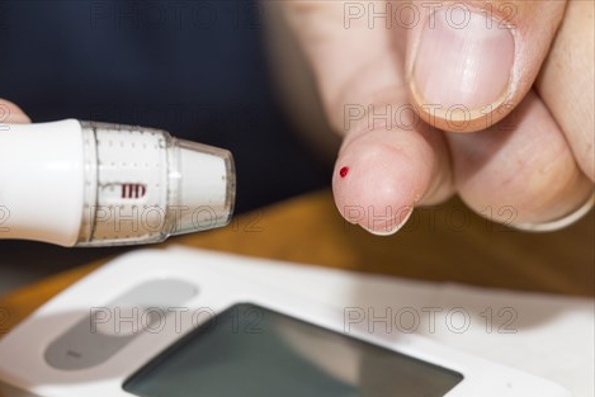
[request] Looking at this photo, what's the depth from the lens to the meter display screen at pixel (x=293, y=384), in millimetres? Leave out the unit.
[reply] 241
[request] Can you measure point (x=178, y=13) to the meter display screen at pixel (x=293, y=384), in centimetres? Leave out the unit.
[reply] 12.9
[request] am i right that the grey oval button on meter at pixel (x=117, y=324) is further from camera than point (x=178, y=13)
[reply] no
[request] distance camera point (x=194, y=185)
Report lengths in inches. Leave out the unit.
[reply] 9.0
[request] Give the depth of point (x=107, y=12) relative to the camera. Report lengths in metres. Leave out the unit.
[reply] 0.342
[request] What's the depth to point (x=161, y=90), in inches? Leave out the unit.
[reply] 13.9
